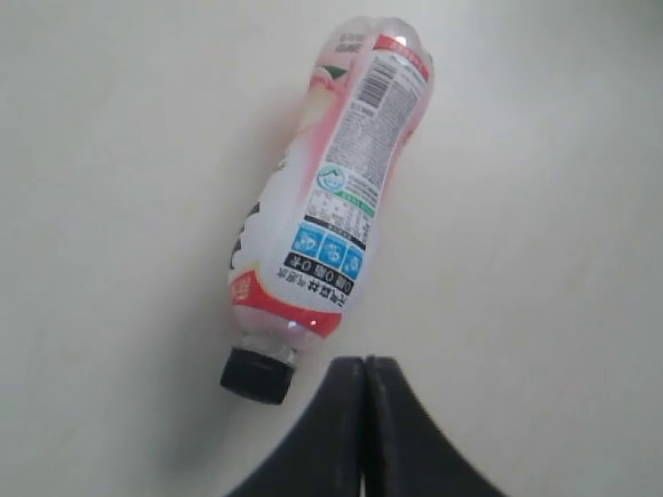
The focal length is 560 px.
The maximum extent of the bottle is roughly 202 mm.
A gripper closing on the bottle needs an opening of about 56 mm.
The scene depth at the bottle is 252 mm.
